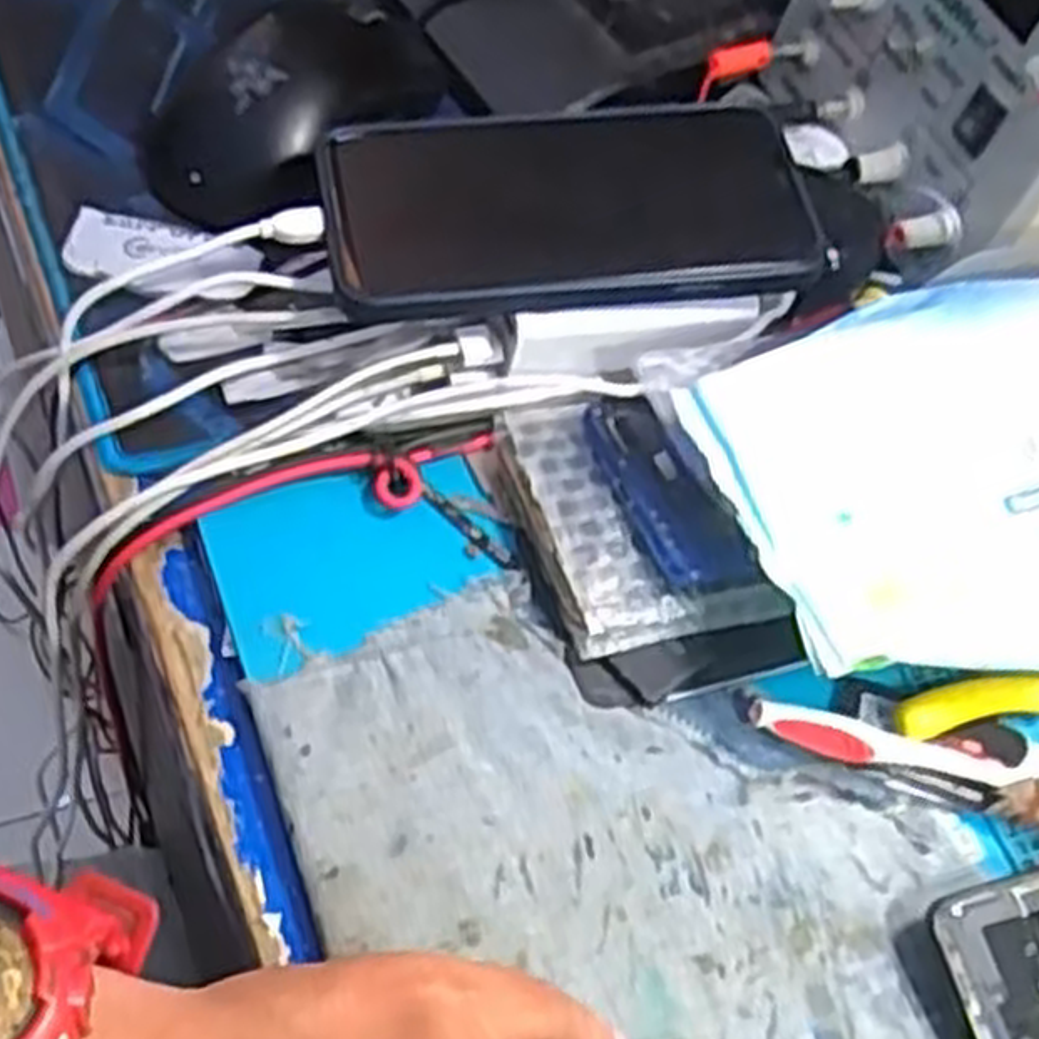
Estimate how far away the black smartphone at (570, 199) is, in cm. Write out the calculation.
Edge pixels: (323, 231), (807, 192)
Actual span across the line of sight: about 15.9 cm
Apparent span = sqrt((807 - 323)^2 + (231 - 192)^2) = 486 px
Focal length: about 1270 px
Depth = focal length * actual span / apparent span = 1270 * 15.9 / 486 = 41.5 cm
